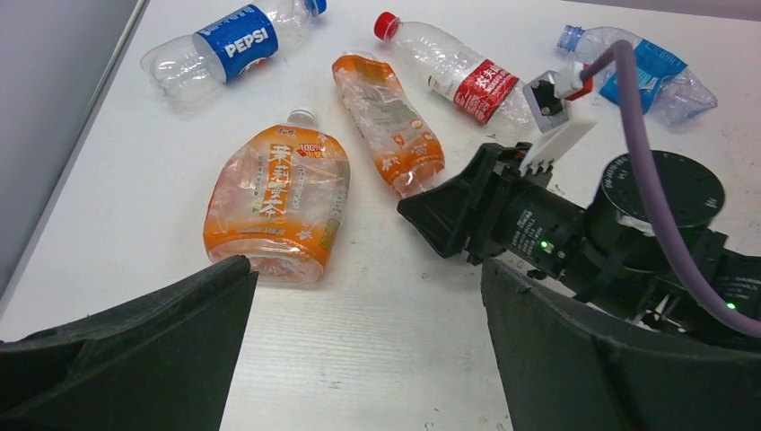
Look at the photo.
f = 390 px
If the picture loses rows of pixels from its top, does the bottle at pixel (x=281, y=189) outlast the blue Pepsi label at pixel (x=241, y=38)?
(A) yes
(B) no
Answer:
(A)
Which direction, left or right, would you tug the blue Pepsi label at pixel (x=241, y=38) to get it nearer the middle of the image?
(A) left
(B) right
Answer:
(B)
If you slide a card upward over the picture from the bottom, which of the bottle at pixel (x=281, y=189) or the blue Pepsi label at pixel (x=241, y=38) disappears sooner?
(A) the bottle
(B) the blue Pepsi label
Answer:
(A)
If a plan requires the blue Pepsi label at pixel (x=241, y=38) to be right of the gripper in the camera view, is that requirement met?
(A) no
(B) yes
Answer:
(A)
